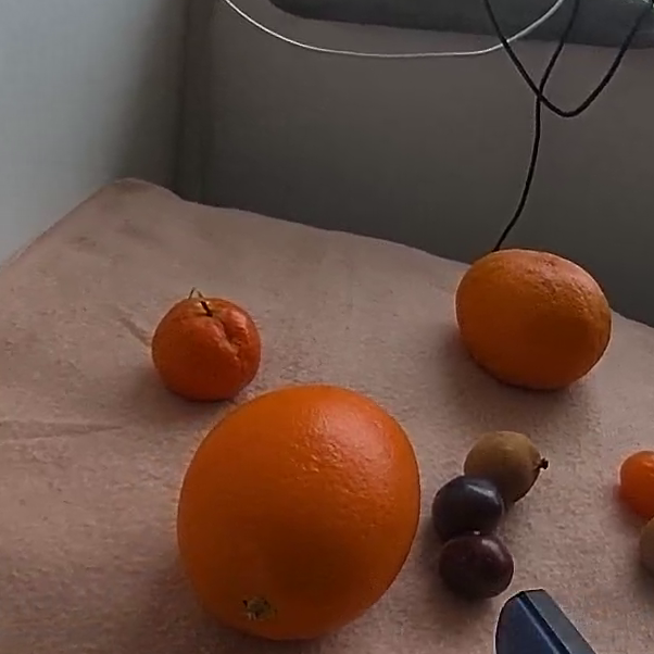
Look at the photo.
In image pixels, stepping by dx = x of the large orange @ (299, 512) minus x of the dark round plum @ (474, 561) moves you which way, left or right? Format: JSON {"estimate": "left"}
Suppose the lens faces north horizontally: is the dark round plum more to the east or west of the image centre? Format: JSON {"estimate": "east"}
